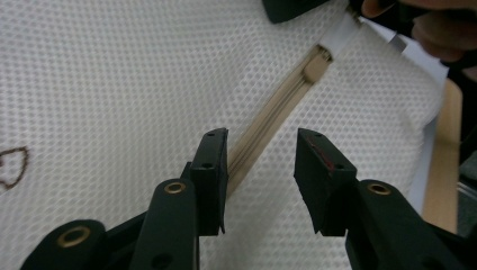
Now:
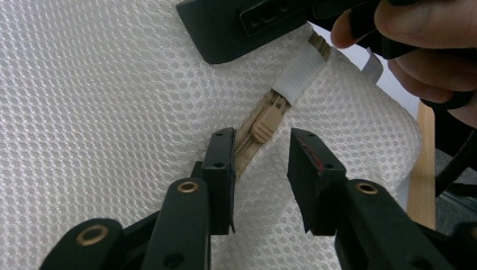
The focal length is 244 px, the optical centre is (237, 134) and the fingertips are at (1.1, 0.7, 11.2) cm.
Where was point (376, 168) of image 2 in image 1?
[404, 110]
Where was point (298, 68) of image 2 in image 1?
[338, 29]
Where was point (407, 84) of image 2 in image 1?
[427, 46]
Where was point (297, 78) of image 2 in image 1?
[338, 38]
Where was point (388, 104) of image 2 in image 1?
[414, 63]
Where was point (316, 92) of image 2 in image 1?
[353, 52]
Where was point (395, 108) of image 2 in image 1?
[420, 67]
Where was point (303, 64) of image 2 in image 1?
[342, 27]
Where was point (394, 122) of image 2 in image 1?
[418, 78]
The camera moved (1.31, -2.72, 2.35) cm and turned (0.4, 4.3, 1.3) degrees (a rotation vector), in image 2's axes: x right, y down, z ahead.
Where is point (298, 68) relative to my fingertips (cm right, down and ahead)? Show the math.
In image 1: (338, 29)
Lens distortion: small
Corrected for the turn = (338, 29) rotated by (-0.4, -4.3, -1.3) degrees = (315, 32)
Disparity in y = 32 - 68 = -36 px
Pixels from centre = 32 - 134 = -102 px
Depth = (focal length * move down - pixels from centre * move ahead) / disparity = (244 * (-2.72) - (-102) * 2.35) / (-36) = (-663.68 - (-239.7)) / (-36) = -423.98 / (-36) = 11.8 cm
Right of the camera = (x - centre x) * depth / focal length = (298 - 237) * 11.8 / 244 = 3.0 cm
Down from the camera = (y - centre y) * depth / focal length = (68 - 134) * 11.8 / 244 = -3.2 cm
From the fingertips = (right, down, depth) - fingertips = (3.0, -3.2, 11.8) - (1.1, 0.7, 11.2) = (1.9, -3.9, 0.6) cm
Between the fingers? no
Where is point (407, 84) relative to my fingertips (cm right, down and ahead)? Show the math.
In image 1: (427, 46)
Lens distortion: small
Corrected for the turn = (427, 46) rotated by (-0.4, -4.3, -1.3) degrees = (397, 49)
Disparity in y = 49 - 84 = -35 px
Pixels from centre = 49 - 134 = -85 px
Depth = (focal length * move down - pixels from centre * move ahead) / disparity = (244 * (-2.72) - (-85) * 2.35) / (-35) = (-663.68 - (-199.75)) / (-35) = -463.93 / (-35) = 13.3 cm
Right of the camera = (x - centre x) * depth / focal length = (407 - 237) * 13.3 / 244 = 9.3 cm
Down from the camera = (y - centre y) * depth / focal length = (84 - 134) * 13.3 / 244 = -2.7 cm
From the fingertips = (right, down, depth) - fingertips = (9.3, -2.7, 13.3) - (1.1, 0.7, 11.2) = (8.2, -3.4, 2.1) cm
Between the fingers? no
